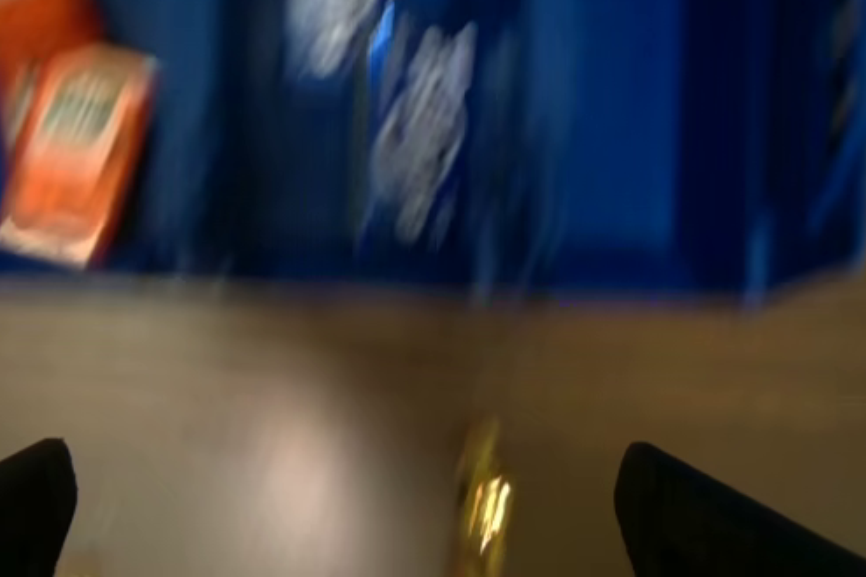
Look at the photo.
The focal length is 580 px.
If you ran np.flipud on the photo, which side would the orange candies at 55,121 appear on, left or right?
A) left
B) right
A
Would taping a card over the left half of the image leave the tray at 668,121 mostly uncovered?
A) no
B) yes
B
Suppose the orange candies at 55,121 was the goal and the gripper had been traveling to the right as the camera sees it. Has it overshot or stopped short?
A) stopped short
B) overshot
B
